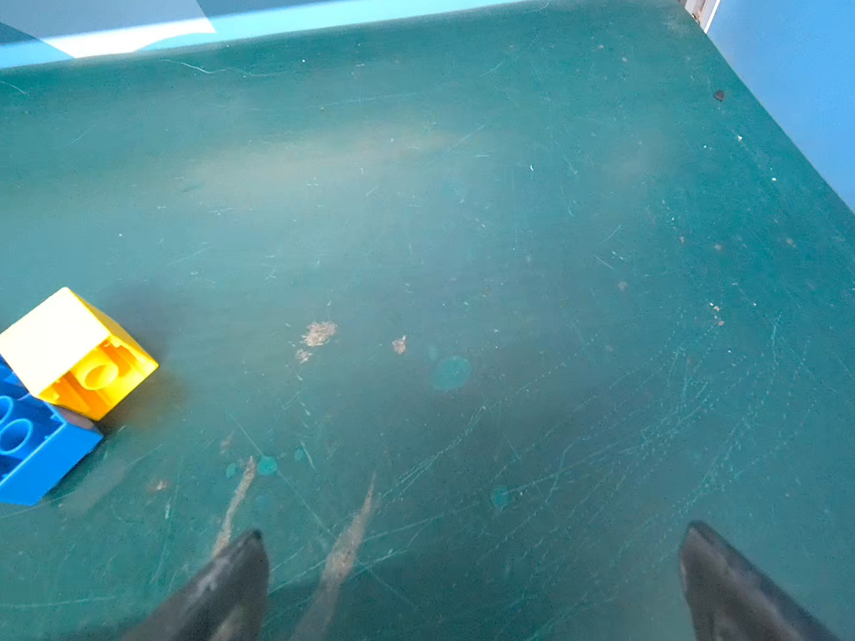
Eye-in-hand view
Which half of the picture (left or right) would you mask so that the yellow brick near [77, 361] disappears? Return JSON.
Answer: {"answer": "left"}
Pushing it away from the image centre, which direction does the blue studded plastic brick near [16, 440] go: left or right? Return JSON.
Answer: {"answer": "left"}
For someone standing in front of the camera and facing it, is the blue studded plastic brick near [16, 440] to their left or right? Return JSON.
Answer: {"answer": "right"}
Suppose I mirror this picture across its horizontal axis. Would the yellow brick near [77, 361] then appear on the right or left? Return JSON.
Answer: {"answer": "left"}
